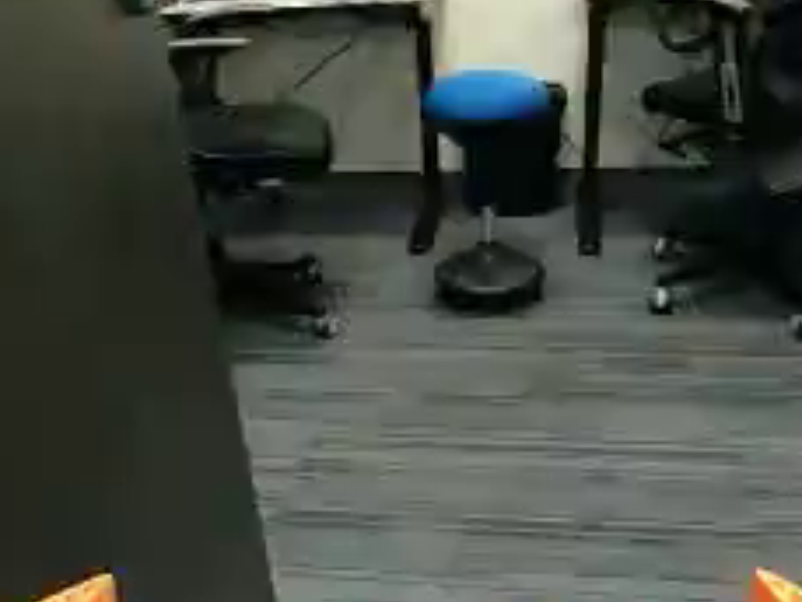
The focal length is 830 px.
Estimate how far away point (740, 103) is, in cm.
189.9
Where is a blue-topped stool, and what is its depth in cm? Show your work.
Pixel: (499, 117)
Opposite edges: (495, 71), (495, 309)
Span in pixels = 309 - 71 = 238 px
Real span: about 60.6 cm
Depth = focal length * real span / span in pixels = 830 * 60.6 / 238 = 211.3 cm
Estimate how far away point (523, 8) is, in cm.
279.4
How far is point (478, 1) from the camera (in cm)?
280.3
